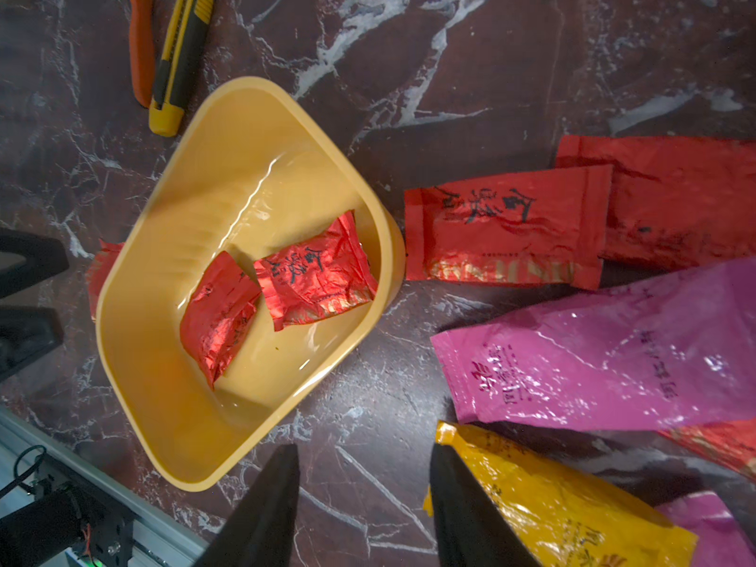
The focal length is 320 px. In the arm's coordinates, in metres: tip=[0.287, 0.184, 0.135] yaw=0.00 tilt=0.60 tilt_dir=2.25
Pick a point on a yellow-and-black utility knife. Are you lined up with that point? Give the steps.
Yellow-and-black utility knife: pixel (189, 24)
Spot straight below the gripper: (436, 364)
Gap right in the picture ≈ -0.201 m
Gap up in the picture ≈ 0.245 m
Picture right, in the arm's axes = (cos(yaw), sin(yaw)) = (cos(0.00), sin(0.00)) = (1.000, 0.000)
Picture up, in the arm's axes = (-sin(yaw), cos(yaw)) = (0.000, 1.000)
Move = gap right · picture right + gap up · picture up = -0.201 · (1.000, 0.000) + 0.245 · (0.000, 1.000) = (-0.201, 0.245) m
Goal = tip + move = (0.287, 0.184) + (-0.201, 0.245) = (0.086, 0.429) m
Distance to move = √((-0.201)² + 0.245²) = 0.317 m
Lined up (within 0.02 m)? 0.317 ≥ 0.02, so no
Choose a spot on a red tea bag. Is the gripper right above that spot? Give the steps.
Red tea bag: pixel (315, 278)
Spot straight below the gripper: (436, 364)
Gap right in the picture ≈ -0.074 m
Gap up in the picture ≈ 0.050 m
Picture right, in the arm's axes = (cos(yaw), sin(yaw)) = (cos(0.00), sin(0.00)) = (1.000, 0.000)
Picture up, in the arm's axes = (-sin(yaw), cos(yaw)) = (0.000, 1.000)
Move = gap right · picture right + gap up · picture up = -0.074 · (1.000, 0.000) + 0.050 · (0.000, 1.000) = (-0.074, 0.050) m
Goal = tip + move = (0.287, 0.184) + (-0.074, 0.050) = (0.213, 0.234) m
Distance to move = √((-0.074)² + 0.050²) = 0.089 m
Lined up (within 0.02 m)? 0.089 ≥ 0.02, so no
